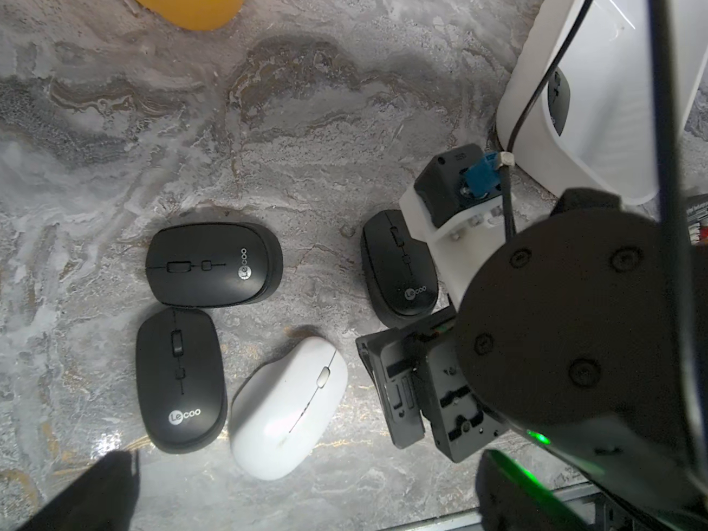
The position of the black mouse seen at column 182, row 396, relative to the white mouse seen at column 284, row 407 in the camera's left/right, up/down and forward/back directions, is 67 millimeters left, 14 millimeters up and 20 millimeters back.
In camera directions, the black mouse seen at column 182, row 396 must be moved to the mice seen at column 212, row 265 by 18 millimeters right, 83 millimeters up and 7 millimeters forward.
